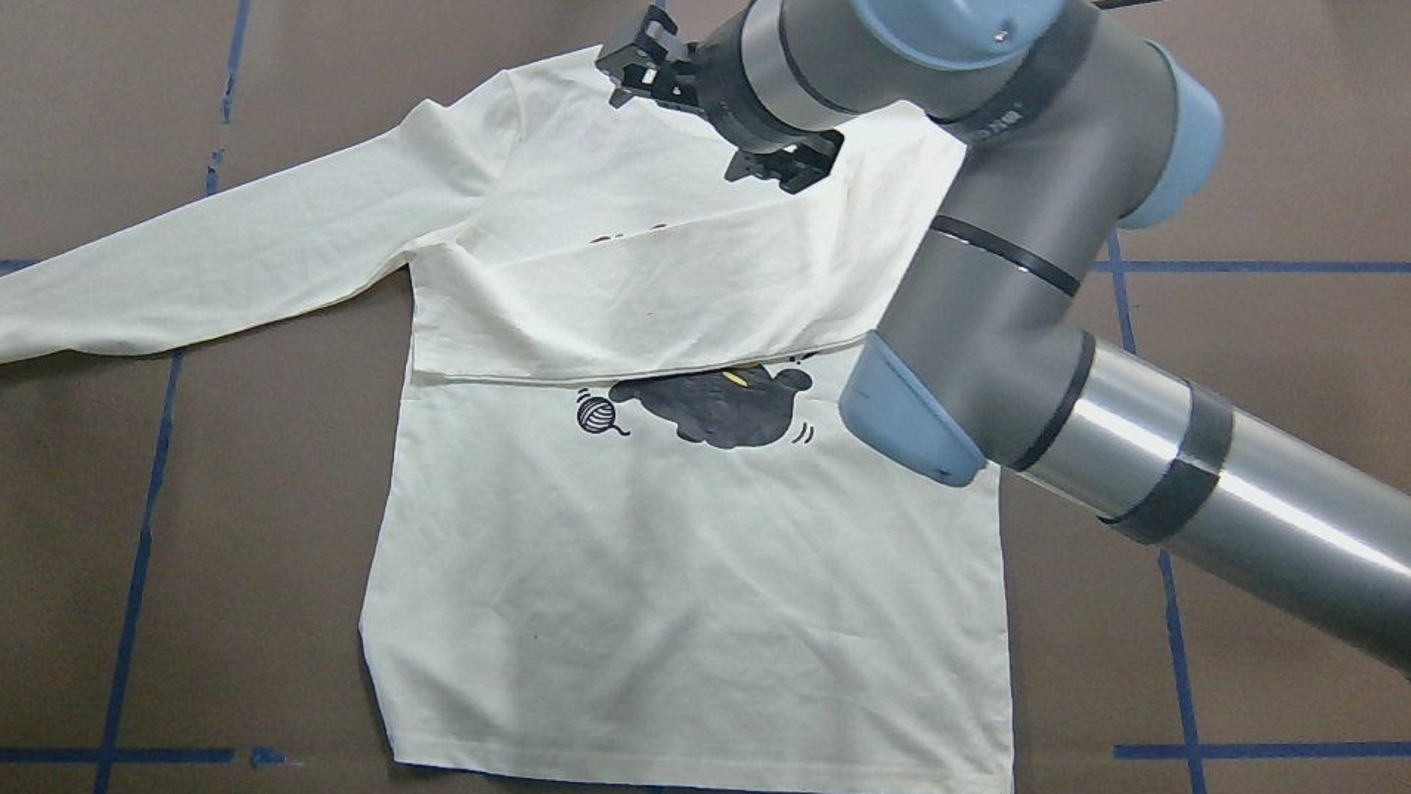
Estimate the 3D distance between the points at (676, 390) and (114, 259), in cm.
50.2
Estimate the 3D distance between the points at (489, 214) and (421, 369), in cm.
15.2
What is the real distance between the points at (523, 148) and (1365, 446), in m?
0.761
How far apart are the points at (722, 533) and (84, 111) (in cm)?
69.9
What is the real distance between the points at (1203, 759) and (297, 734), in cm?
66.8
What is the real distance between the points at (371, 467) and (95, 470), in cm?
22.1
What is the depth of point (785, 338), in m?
0.863
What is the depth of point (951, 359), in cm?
46.3
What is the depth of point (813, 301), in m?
0.876
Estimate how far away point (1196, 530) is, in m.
0.464
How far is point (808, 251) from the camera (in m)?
0.900
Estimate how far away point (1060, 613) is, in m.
0.796
